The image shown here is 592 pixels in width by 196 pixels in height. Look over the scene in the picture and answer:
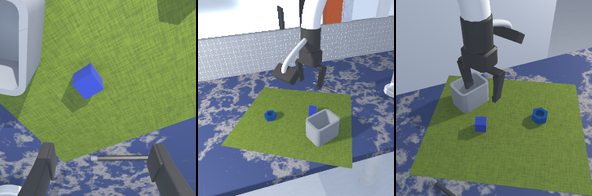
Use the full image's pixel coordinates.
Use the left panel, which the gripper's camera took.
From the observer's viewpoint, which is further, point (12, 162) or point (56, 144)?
point (12, 162)

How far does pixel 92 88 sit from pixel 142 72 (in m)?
0.07

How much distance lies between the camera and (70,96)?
0.25 m

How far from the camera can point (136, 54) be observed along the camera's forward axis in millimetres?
216

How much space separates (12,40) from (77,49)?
7.7 centimetres

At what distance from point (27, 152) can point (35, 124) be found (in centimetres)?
7.9

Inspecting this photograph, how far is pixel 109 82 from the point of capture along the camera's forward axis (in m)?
0.24

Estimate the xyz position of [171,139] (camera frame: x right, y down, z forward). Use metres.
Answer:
(0.134, 0.076, 0.317)

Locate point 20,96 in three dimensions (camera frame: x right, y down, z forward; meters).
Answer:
(-0.114, -0.003, 0.241)

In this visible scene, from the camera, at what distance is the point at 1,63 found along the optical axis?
0.632 ft

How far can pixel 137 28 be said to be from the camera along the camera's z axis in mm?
198

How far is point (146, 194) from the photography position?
1.437 feet

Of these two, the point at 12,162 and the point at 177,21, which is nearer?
the point at 177,21

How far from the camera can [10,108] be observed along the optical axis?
0.25 metres

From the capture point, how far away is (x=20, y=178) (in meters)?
0.37

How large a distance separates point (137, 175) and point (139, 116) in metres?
0.18

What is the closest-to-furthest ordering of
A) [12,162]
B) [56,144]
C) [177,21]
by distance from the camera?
[177,21]
[56,144]
[12,162]
